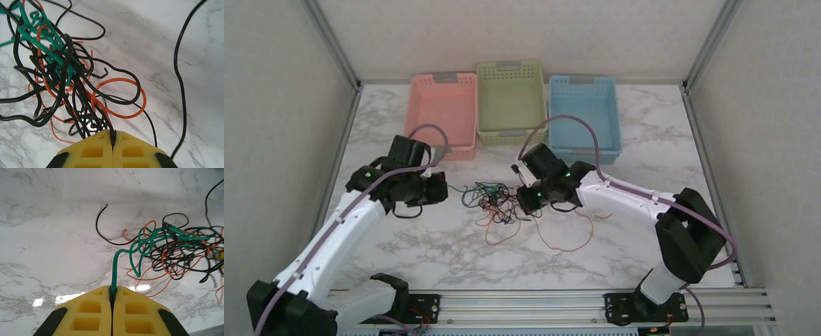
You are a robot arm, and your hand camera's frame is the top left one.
As far as I can tell, the surface at 155,130 is 166 millimeters from the camera.
As far as I can tell, the surface at 185,111 is 157 millimeters from the camera.
As far as I can tell, the surface at 173,144 is 160 millimeters from the camera.
As far as I can tell, the surface at 124,31 is 180 millimeters from the camera.
